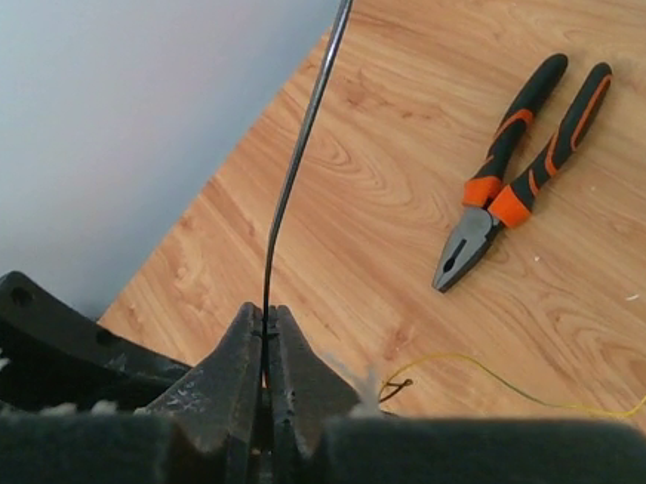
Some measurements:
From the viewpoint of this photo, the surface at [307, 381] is ninety-three millimetres away.
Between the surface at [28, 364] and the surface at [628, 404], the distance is three hundred twenty-eight millimetres.
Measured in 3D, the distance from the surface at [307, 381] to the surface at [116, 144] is five hundred ninety-one millimetres.
